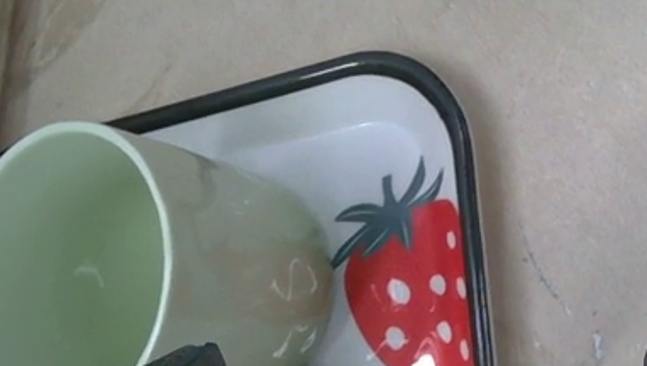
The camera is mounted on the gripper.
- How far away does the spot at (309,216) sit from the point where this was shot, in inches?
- 10.9 inches
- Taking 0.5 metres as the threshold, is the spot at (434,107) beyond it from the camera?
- no
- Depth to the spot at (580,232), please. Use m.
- 0.230 metres
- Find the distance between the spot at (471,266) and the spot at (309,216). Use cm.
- 7.2 centimetres
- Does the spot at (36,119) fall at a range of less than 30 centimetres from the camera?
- no
